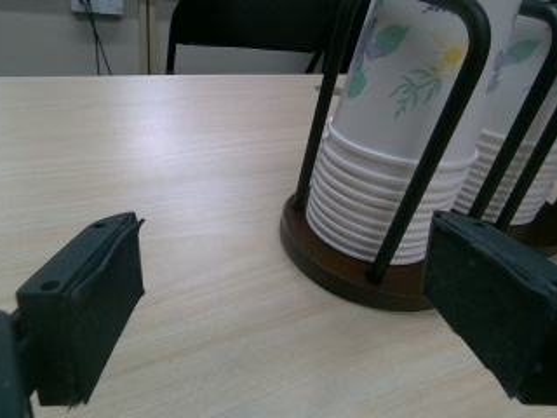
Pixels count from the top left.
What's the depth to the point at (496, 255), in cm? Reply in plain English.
The image puts the point at (496, 255) at a depth of 7.8cm.
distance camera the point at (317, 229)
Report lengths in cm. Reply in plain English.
The estimated depth of the point at (317, 229) from the camera is 20.3cm.
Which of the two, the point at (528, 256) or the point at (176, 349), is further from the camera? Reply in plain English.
Ranking the point at (528, 256) and the point at (176, 349) by depth, the farther comes out as the point at (176, 349).
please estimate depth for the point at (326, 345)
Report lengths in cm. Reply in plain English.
From the lens, the point at (326, 345) is about 16.2cm away.
